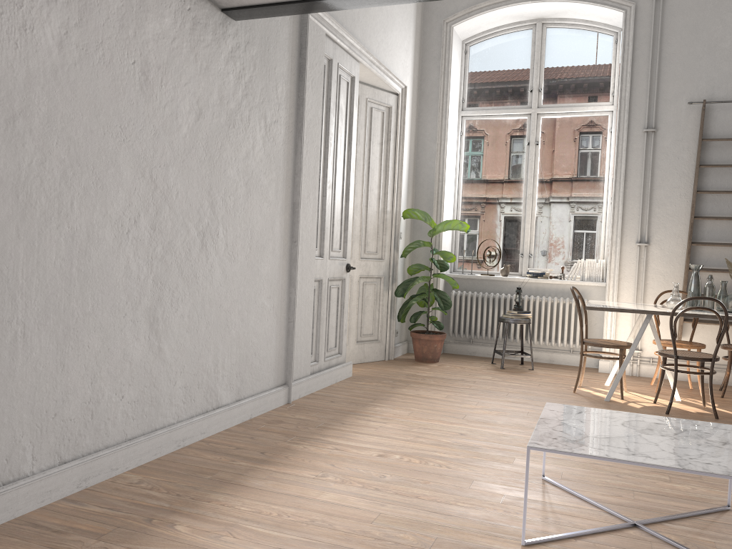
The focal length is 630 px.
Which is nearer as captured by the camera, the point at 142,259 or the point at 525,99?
the point at 142,259

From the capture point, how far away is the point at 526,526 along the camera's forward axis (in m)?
2.65

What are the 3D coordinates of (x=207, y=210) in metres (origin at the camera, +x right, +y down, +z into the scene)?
(-0.90, -0.40, 3.61)

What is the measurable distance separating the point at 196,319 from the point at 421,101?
4.66m

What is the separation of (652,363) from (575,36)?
3726mm

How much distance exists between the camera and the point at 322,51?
4.89 m

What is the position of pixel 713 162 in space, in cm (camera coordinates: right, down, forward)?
(344, -116, 626)

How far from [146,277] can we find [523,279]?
490 cm

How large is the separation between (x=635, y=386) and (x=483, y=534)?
3.98 m

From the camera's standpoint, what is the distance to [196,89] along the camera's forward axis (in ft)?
11.3

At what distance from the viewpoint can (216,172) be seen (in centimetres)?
367

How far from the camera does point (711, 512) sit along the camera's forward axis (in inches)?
114

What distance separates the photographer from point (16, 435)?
8.22 feet

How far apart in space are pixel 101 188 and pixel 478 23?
18.6 ft

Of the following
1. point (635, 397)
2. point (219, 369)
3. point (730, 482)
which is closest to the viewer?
point (730, 482)

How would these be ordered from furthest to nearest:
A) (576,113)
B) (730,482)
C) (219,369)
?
(576,113) → (219,369) → (730,482)

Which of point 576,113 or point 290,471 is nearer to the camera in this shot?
point 290,471

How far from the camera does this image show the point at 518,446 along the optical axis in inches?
150

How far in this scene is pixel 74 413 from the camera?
2.78 m

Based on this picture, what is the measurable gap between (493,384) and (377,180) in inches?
93.6

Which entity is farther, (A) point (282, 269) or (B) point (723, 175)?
(B) point (723, 175)

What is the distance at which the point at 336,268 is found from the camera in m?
5.43

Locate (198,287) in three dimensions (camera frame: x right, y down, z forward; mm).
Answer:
(-944, 44, 3570)
